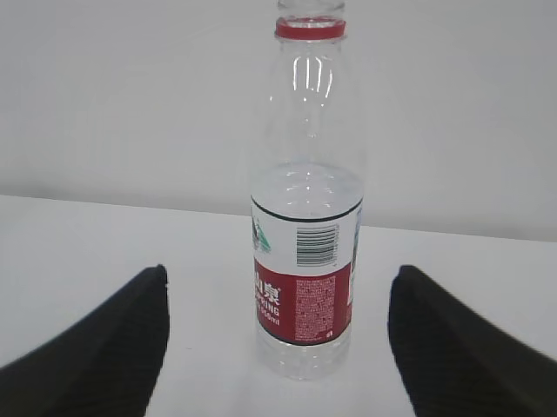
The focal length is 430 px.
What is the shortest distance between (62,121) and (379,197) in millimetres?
343

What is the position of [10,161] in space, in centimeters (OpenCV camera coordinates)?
(-30.9, -3.6, 49.3)

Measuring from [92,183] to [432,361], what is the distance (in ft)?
1.546

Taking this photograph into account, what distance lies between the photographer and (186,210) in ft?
1.602

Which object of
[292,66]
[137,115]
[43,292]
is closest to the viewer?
[292,66]

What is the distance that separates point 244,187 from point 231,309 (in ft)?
0.524

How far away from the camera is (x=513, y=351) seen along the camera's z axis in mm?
77

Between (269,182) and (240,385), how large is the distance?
5.61 inches

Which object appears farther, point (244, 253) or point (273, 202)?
point (244, 253)

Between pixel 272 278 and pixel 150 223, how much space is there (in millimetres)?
238

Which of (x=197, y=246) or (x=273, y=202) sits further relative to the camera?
(x=197, y=246)

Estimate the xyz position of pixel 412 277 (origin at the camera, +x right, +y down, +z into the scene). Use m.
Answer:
(0.033, 0.021, 0.107)

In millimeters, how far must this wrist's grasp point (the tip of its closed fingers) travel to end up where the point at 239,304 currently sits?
227

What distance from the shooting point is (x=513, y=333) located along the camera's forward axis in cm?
30.9

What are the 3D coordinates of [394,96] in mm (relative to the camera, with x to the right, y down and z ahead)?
(103, -87, 386)

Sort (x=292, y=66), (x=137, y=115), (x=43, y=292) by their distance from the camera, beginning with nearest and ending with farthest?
(x=292, y=66)
(x=43, y=292)
(x=137, y=115)

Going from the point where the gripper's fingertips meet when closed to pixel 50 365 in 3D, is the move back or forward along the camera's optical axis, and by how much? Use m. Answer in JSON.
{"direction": "back", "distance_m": 0.049}

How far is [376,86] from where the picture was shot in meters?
0.383

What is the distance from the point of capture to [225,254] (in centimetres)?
39.4

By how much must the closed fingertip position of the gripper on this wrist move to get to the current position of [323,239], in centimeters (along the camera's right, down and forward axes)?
(2.4, -0.1, 10.0)

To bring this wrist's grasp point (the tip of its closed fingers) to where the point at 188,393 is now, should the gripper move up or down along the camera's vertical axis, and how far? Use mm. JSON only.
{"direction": "down", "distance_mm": 101}

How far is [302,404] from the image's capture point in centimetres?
26.2

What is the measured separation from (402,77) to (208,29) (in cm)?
17.7

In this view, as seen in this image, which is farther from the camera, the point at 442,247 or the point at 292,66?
the point at 442,247

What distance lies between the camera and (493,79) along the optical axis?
1.199ft

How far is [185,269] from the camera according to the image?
37.7 cm

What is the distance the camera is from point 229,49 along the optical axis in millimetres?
388
